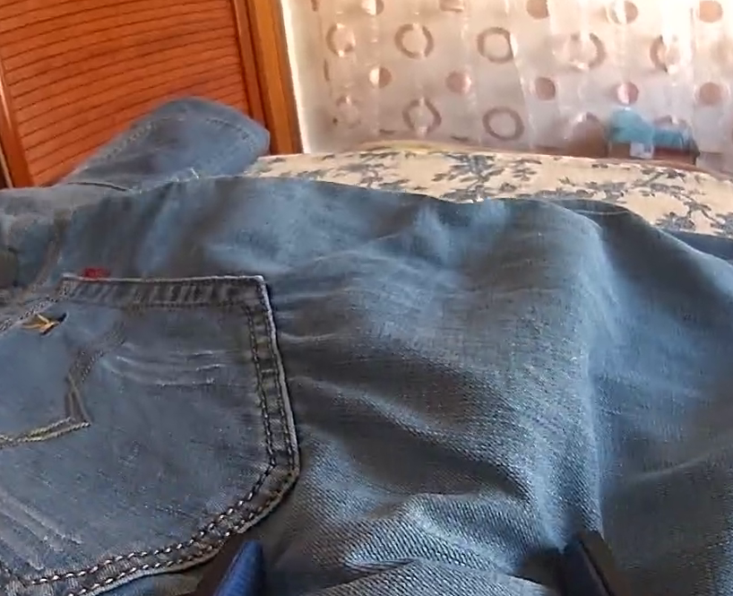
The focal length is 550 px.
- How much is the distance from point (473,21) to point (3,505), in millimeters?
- Close to 2124 millimetres.
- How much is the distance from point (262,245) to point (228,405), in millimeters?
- Close to 76 millimetres.
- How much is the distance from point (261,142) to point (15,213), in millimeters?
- Close to 234 millimetres.
